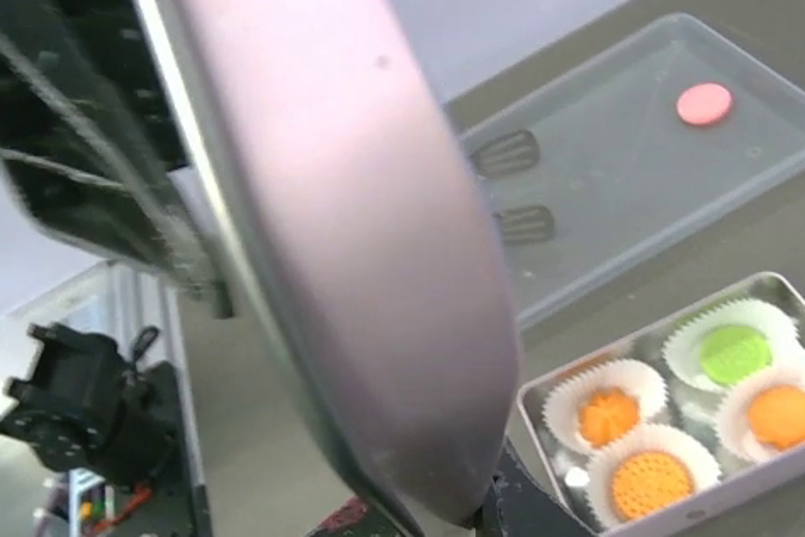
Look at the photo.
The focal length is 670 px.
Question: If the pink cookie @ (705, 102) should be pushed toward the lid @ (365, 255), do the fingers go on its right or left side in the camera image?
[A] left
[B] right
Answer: B

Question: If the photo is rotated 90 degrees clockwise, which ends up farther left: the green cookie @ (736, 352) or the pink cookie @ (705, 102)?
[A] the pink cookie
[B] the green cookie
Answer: B

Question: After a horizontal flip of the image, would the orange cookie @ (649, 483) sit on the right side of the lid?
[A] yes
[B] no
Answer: B

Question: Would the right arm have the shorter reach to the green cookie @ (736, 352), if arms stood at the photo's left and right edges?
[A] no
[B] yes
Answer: B

